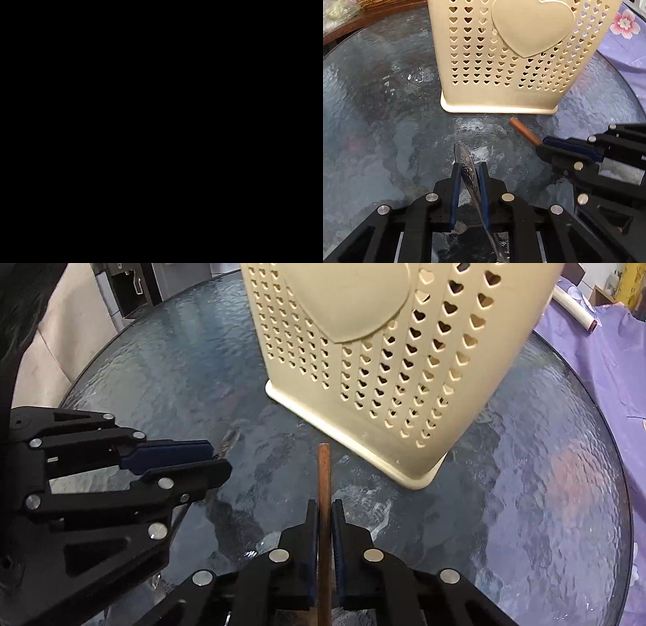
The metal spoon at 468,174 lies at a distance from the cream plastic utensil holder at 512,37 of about 0.10m.
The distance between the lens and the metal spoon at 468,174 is 0.12m.
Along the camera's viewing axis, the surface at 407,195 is 0.11m out.
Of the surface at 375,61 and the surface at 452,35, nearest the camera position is the surface at 452,35.
